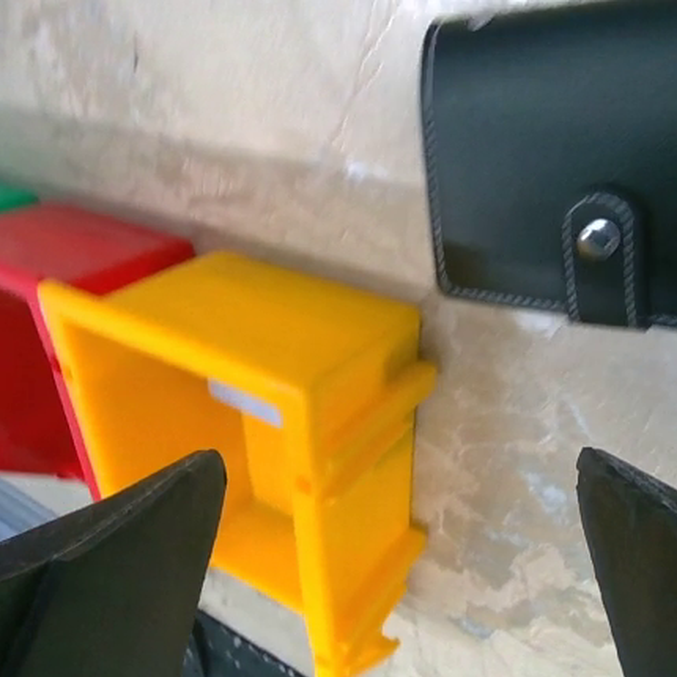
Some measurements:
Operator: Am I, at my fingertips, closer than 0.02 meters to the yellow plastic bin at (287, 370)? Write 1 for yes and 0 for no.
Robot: 0
